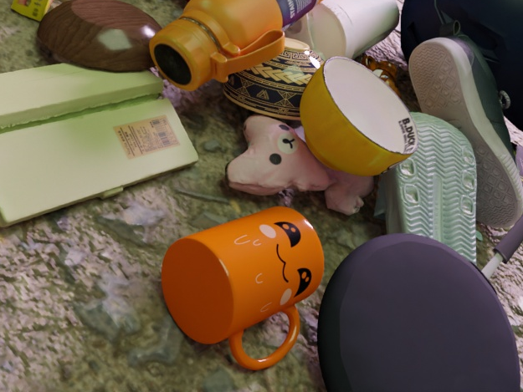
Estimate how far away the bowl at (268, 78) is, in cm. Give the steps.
Endpoints: (286, 37), (256, 113)
True size ~ 8.2 cm
Size in the image = sqrt((286 - 256)**2 + (113 - 37)**2) = 82 px
Focal length ~ 770 px
Distance from the camera = focal length * true size / size in the image = 770 * 8.2 / 82 = 77.0 cm
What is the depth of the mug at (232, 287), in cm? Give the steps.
Endpoints: (261, 210), (261, 370)
True size ~ 12.1 cm
Size in the image = 370 - 210 = 160 px
Distance from the camera = focal length * true size / size in the image = 770 * 12.1 / 160 = 58.2 cm
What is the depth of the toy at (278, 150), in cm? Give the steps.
Endpoints: (225, 174), (328, 174)
True size ~ 9.5 cm
Size in the image = 328 - 225 = 103 px
Distance from the camera = focal length * true size / size in the image = 770 * 9.5 / 103 = 71.0 cm
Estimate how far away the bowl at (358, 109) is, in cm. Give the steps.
Endpoints: (353, 60), (354, 175)
True size ~ 10.7 cm
Size in the image = sqrt((354 - 353)**2 + (175 - 60)**2) = 115 px
Distance from the camera = focal length * true size / size in the image = 770 * 10.7 / 115 = 71.6 cm
